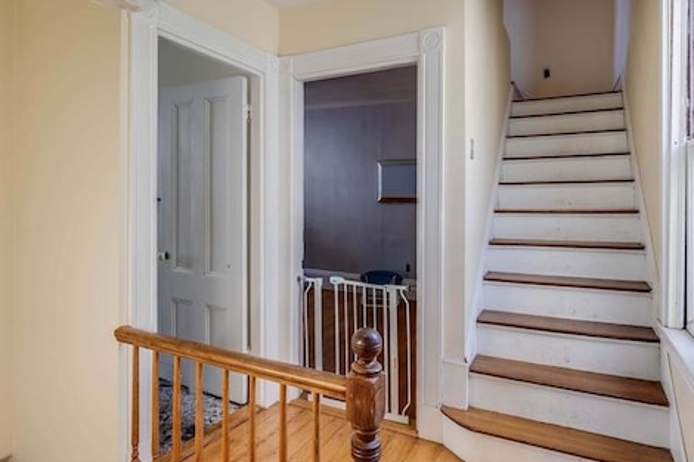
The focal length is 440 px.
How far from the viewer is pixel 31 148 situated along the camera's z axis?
209 cm

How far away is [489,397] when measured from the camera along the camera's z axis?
7.44 feet

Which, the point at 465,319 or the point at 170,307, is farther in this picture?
the point at 170,307

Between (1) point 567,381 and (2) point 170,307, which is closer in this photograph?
(1) point 567,381

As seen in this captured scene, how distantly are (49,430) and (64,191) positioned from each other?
1135 mm

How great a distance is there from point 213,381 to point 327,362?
0.92 metres

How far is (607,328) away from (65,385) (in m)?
2.67

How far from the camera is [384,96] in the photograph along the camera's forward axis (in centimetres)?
600

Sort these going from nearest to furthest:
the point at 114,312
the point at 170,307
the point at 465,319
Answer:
the point at 114,312
the point at 465,319
the point at 170,307

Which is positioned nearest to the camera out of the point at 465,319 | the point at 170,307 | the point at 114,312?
the point at 114,312

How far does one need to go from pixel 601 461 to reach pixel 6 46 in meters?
3.27

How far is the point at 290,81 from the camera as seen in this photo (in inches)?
107

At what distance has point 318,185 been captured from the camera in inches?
267

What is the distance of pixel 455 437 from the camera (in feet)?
7.21

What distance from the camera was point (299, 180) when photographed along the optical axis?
108 inches

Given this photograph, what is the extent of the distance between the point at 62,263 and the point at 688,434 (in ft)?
8.74

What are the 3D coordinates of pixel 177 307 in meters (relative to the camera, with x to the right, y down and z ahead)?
(-1.14, 0.52, 2.95)

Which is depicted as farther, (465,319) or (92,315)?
(465,319)

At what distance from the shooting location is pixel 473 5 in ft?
7.97

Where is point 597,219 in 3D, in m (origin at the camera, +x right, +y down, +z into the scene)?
(1.56, -0.07, 2.81)

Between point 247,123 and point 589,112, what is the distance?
271 cm

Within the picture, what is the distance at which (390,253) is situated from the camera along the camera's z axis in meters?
6.26

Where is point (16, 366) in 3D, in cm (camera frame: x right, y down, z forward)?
(-163, 67, 215)
